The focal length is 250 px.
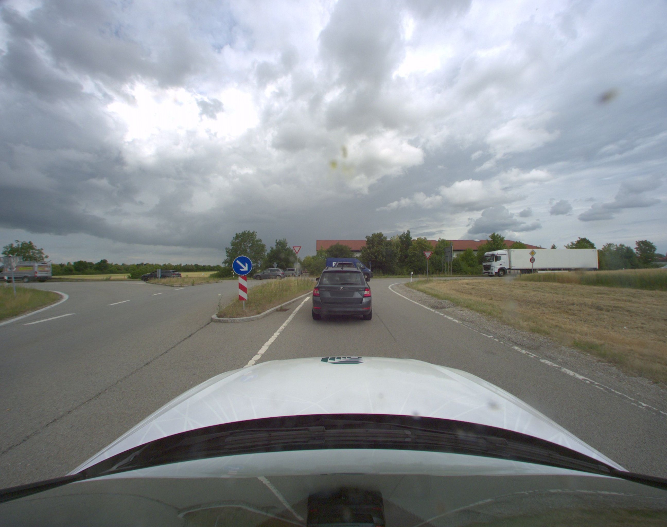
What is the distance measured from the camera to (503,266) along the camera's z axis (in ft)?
118

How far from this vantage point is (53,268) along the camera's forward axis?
108 ft

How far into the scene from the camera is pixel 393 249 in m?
45.8

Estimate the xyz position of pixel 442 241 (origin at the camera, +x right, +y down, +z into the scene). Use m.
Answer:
(22.67, -4.37, 54.16)

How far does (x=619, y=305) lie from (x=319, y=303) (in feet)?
37.4

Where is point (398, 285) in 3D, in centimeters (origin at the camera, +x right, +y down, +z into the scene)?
(472, 179, 1939)

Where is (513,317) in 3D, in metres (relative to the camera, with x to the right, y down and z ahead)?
(5.24, 1.62, 7.45)

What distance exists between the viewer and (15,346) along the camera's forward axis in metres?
5.04

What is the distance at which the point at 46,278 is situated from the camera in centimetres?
3186

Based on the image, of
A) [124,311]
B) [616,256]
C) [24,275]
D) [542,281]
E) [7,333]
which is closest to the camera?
[7,333]

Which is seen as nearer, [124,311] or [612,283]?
[124,311]

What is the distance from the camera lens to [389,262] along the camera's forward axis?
46661mm

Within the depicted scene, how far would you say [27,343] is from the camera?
5162mm

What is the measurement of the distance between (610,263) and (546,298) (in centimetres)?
5849

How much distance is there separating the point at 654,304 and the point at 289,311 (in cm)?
1362

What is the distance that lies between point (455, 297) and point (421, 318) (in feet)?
18.2

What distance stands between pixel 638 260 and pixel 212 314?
81.5 metres

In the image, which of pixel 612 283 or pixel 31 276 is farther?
pixel 31 276

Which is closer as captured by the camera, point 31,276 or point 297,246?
point 297,246

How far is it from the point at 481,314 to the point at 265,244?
4378 centimetres

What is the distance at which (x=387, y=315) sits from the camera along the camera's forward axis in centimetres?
751

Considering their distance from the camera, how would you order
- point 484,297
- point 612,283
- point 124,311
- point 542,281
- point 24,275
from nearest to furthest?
1. point 124,311
2. point 484,297
3. point 612,283
4. point 542,281
5. point 24,275

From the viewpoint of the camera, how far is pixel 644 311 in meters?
8.37
